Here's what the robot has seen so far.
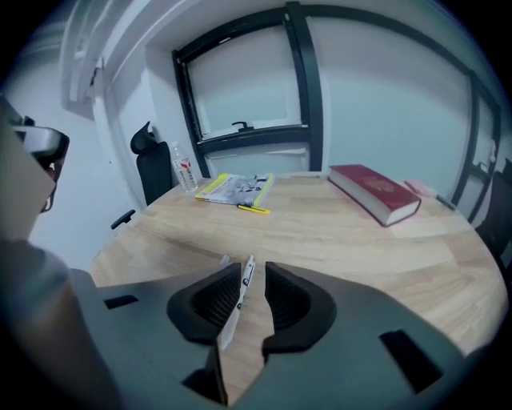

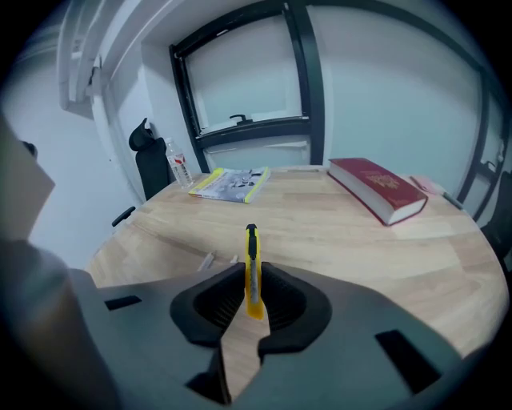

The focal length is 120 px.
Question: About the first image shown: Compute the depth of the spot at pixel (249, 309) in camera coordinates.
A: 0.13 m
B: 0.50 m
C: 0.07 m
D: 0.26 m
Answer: A

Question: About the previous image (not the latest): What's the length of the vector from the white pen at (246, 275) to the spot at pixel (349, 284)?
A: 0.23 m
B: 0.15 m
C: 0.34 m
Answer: B

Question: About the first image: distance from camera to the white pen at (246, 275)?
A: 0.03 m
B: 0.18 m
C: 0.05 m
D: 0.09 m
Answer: B

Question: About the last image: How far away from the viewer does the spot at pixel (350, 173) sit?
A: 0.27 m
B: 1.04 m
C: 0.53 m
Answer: A

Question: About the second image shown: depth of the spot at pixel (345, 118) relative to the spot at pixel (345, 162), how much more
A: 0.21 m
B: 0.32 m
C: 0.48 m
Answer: A

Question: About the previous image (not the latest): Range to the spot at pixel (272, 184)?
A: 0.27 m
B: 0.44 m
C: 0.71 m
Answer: B

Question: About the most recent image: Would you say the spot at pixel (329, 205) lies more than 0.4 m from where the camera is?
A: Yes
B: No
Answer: B

